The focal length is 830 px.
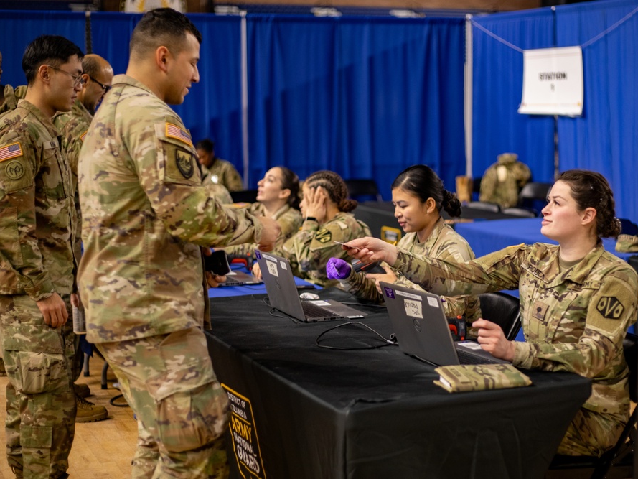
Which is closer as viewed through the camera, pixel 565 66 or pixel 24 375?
pixel 24 375

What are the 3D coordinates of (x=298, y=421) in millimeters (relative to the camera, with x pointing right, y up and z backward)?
(-55, -481, -2195)

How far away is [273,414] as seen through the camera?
7.79ft

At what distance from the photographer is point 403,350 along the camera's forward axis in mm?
2471

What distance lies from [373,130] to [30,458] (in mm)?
6777

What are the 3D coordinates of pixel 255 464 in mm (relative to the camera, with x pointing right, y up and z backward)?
(-204, -716, -2647)

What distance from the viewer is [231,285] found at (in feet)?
12.6

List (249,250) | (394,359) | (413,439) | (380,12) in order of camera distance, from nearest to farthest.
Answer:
(413,439)
(394,359)
(249,250)
(380,12)

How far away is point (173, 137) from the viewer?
6.64 ft

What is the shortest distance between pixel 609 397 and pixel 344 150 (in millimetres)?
6788

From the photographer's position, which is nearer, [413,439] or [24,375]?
[413,439]

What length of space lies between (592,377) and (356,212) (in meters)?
5.29

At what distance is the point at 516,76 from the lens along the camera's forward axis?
8.87 metres

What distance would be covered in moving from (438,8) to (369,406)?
28.6 feet

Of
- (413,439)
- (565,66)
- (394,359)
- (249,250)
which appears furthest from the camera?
(565,66)

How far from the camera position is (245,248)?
4.77 metres

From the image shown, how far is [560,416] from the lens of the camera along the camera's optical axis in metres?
2.12

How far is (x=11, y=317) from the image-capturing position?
2857 mm

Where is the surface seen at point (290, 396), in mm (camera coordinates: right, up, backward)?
(-76, -416, -2203)

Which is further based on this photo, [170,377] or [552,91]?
[552,91]

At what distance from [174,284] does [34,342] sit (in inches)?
38.7

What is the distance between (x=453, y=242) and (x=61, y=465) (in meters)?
1.65

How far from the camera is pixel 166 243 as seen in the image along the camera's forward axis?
2.09 metres
